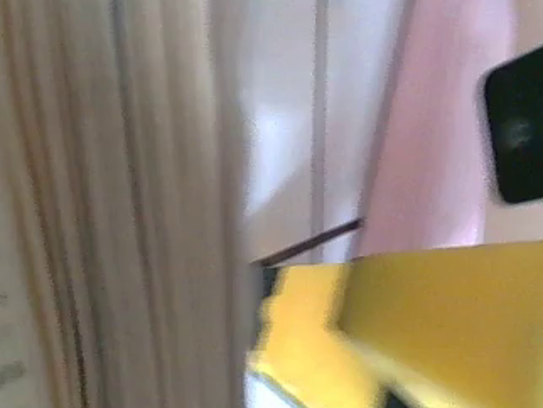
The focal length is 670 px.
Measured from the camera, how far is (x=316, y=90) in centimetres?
22.7

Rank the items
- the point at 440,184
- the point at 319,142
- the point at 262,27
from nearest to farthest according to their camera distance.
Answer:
the point at 262,27
the point at 319,142
the point at 440,184

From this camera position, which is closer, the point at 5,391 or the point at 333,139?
the point at 5,391

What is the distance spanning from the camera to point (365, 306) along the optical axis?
0.11 metres

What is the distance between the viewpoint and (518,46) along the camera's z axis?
0.54m

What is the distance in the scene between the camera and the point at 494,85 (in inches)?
8.06

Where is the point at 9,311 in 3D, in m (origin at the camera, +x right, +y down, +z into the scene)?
(-0.047, 0.019, 0.116)

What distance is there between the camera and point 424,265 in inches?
4.42

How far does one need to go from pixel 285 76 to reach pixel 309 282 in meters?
0.06

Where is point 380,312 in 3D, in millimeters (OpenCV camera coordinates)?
(18, 18, 112)

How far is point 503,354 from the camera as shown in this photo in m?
0.10

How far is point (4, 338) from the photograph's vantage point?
11.5 centimetres

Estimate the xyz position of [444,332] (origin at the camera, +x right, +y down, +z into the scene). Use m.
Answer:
(0.027, 0.021, 0.107)

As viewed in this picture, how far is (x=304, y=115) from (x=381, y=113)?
0.07m

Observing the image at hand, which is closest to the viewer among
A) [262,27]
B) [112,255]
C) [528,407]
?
[112,255]

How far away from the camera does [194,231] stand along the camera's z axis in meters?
0.08

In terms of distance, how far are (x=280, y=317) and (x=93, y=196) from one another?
0.372 ft

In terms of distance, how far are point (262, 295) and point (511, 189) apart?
79 millimetres

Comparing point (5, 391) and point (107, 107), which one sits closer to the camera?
point (107, 107)

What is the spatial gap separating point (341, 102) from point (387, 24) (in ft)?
0.18

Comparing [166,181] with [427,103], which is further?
[427,103]

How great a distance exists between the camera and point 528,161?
0.19m

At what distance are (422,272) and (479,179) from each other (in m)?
0.22
